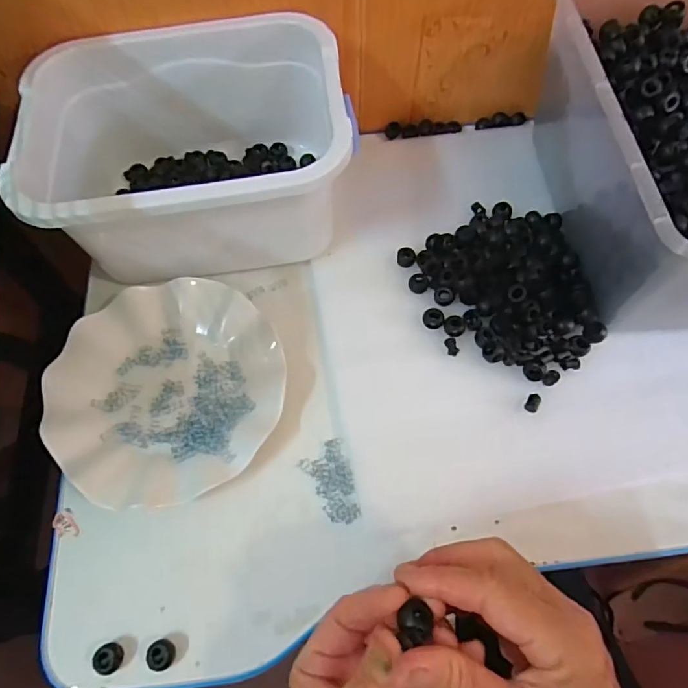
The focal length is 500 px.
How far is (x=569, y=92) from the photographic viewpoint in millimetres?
415

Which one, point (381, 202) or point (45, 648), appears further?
point (381, 202)

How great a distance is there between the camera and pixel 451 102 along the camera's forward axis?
530 mm

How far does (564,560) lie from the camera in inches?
13.85

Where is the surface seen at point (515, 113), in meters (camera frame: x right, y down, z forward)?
(0.184, -0.246, 0.541)

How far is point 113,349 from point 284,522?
0.663 feet

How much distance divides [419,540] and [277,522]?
0.104 m

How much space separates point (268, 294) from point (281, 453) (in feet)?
0.480

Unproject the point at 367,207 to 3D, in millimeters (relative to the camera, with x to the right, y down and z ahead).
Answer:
(23, -130, 480)

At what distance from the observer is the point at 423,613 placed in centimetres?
24.9

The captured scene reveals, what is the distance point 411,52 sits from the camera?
47.3cm

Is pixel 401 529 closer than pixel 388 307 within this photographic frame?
Yes

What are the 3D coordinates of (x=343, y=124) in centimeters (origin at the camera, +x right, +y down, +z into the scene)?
(0.0, -15.7, 36.1)

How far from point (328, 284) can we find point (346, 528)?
20.8cm

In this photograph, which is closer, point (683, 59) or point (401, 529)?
point (401, 529)

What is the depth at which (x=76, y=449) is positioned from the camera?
37.3cm

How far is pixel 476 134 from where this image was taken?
0.544 meters

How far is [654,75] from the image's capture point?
41.3 cm

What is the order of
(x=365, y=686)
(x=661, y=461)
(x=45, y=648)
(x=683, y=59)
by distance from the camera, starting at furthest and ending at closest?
(x=683, y=59)
(x=661, y=461)
(x=45, y=648)
(x=365, y=686)

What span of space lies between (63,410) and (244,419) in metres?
0.141

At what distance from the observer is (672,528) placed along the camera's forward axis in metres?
0.362

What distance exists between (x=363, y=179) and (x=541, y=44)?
20.7 cm

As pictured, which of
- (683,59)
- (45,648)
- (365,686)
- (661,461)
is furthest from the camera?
(683,59)
